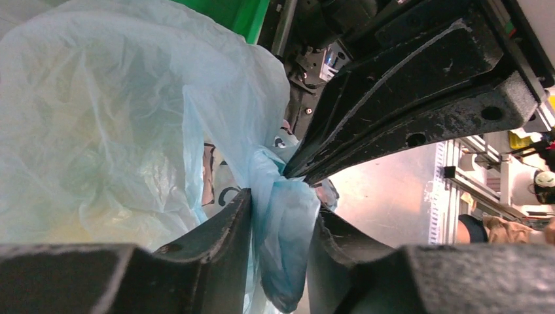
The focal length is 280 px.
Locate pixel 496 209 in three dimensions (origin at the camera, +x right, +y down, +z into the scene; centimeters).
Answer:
(64.5, 15.5, 82.8)

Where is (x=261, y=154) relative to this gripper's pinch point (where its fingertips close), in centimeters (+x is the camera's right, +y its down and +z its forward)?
(-0.8, -2.1, 0.4)

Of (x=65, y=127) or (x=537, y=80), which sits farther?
(x=65, y=127)

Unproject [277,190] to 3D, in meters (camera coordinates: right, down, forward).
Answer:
(-0.001, 0.014, 0.120)

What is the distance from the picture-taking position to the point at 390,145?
0.476 ft

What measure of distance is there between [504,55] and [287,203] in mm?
101

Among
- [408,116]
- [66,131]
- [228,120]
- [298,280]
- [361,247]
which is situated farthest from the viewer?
[66,131]

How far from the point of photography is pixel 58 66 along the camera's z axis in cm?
17.8

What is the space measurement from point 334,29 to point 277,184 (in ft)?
1.174

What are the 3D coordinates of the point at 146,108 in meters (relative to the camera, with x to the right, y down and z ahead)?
(-0.092, -0.034, 0.195)

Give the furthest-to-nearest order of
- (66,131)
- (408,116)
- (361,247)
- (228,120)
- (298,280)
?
(66,131)
(228,120)
(408,116)
(298,280)
(361,247)

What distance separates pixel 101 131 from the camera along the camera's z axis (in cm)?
18.6

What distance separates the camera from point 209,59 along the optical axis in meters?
0.175

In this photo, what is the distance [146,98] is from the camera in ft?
0.634

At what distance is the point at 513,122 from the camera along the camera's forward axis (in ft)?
0.368

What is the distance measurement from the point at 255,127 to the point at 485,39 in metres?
0.111

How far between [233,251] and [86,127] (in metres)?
0.169

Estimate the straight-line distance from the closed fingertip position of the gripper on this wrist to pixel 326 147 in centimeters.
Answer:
3.7

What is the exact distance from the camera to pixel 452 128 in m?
0.128

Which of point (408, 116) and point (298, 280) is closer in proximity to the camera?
point (298, 280)

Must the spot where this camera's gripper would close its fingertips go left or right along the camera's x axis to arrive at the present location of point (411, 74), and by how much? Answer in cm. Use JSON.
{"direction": "right", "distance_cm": 5.8}

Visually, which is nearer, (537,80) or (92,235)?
(537,80)

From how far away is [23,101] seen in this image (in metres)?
0.176

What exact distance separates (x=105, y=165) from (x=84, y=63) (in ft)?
0.222

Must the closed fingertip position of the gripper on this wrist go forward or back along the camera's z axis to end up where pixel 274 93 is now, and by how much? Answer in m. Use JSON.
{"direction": "forward", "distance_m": 0.023}

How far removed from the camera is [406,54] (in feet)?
0.428

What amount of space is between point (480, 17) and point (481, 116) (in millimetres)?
39
